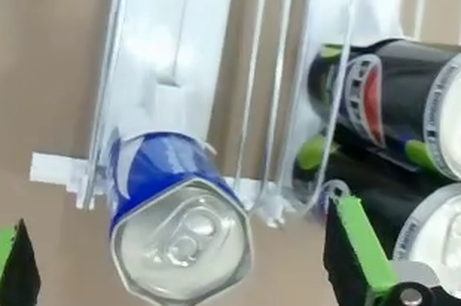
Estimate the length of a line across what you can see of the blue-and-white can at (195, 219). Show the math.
Actual size: about 4.8 cm
Edge pixels: (111, 223), (248, 218)
Size in the image = sqrt((248 - 111)^2 + (223 - 218)^2) = 137 px
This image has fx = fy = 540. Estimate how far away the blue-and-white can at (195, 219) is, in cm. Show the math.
Distance = focal length * actual size / size in the image = 540 * 4.8 / 137 = 18.9 cm
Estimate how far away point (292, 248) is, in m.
0.346
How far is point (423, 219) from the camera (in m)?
0.197
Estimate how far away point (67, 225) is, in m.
0.324
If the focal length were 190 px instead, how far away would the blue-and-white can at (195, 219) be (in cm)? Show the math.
Distance = focal length * actual size / size in the image = 190 * 4.8 / 137 = 6.7 cm
